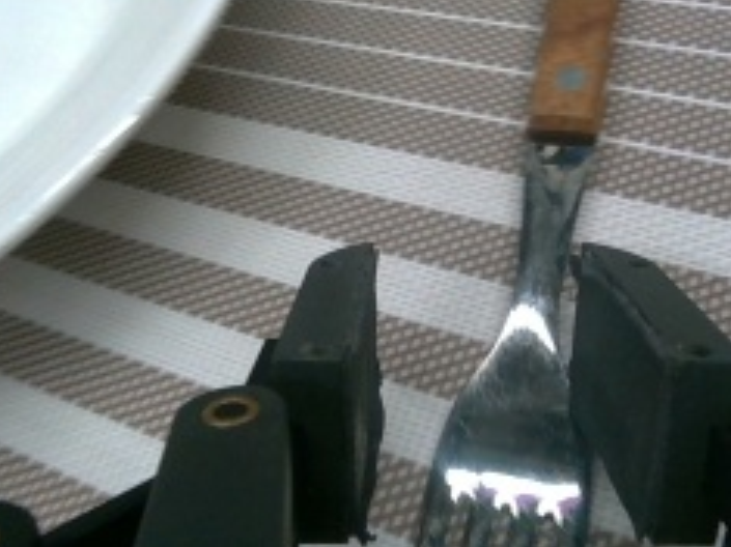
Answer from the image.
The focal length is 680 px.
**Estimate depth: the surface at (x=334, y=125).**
roughly 13.9 cm

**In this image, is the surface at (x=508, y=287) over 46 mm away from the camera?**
yep

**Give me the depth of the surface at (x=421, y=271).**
roughly 11.9 cm

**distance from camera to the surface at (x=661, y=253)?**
roughly 10.9 cm

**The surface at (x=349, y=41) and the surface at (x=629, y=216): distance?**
roughly 7.3 cm

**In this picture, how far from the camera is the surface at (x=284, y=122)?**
roughly 14.3 cm

